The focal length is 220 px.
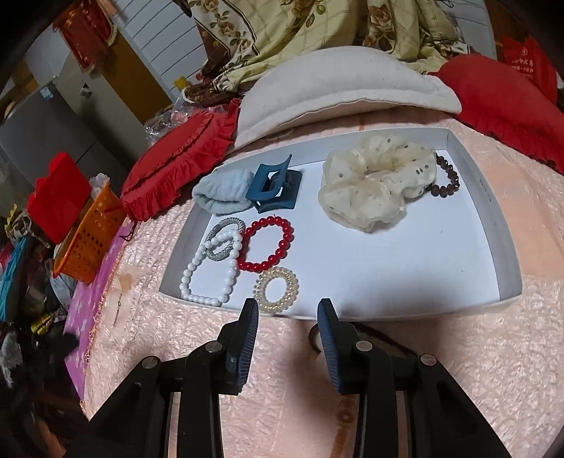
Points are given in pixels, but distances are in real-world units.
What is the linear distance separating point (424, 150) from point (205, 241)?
0.876ft

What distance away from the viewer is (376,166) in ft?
0.60

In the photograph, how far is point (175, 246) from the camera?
0.24 meters

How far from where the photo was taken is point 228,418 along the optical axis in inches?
5.55

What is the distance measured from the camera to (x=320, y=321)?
0.11m

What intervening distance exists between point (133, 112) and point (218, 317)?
152.5 centimetres

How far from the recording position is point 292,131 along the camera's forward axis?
0.35 m

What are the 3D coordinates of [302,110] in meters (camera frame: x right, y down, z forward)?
(0.028, -0.208, 0.274)

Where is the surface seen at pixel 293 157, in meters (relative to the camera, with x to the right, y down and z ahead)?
(0.013, -0.123, 0.270)

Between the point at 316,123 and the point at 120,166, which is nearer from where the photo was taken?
the point at 316,123

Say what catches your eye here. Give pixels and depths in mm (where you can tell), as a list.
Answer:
- pale blue fabric band (222,194)
- red frilled cushion (176,173): 320 mm
- pink bedspread (458,370)
- grey ring bracelet (226,240)
- orange basket (86,243)
- white bead necklace (208,271)

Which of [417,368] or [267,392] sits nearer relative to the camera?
[417,368]

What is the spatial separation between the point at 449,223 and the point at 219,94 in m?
0.84

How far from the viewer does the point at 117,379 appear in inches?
8.07

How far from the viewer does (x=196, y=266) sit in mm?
253

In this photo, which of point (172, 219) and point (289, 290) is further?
point (172, 219)

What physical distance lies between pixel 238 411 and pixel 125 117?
5.521 ft

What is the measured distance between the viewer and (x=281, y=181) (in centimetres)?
22.3
